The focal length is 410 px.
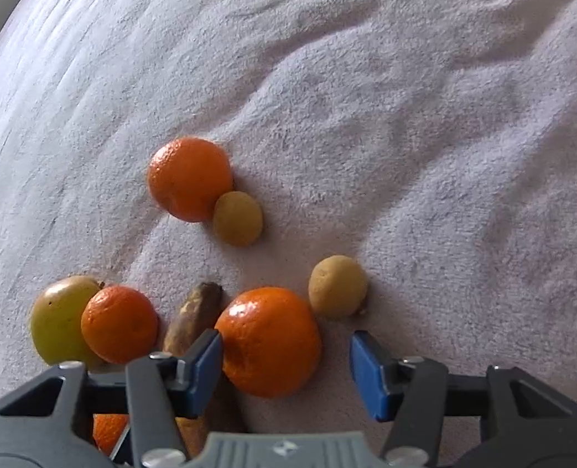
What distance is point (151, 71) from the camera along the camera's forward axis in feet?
1.014

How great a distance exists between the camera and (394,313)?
160 millimetres

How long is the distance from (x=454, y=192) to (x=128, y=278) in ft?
0.665

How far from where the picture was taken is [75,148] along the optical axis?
0.352 m

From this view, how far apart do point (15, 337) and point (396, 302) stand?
1.242ft

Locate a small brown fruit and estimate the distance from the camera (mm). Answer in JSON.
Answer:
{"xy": [238, 217], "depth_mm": 198}

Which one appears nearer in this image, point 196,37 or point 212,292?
point 212,292

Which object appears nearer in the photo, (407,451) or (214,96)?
(407,451)

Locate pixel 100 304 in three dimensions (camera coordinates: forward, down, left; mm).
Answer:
(210, 38, 103)

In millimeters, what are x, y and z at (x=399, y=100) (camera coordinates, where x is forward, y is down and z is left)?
(181, -62, -51)

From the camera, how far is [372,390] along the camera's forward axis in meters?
0.100

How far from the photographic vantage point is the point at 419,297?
156 mm

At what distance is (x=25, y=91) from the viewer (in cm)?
54.5

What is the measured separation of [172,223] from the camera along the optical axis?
24.4cm

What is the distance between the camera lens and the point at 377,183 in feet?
0.585

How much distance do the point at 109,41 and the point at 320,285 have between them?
15.02 inches

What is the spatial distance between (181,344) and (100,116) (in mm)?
247

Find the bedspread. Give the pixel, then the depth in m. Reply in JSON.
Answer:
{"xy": [459, 90], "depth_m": 0.168}

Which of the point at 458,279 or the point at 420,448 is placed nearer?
the point at 420,448
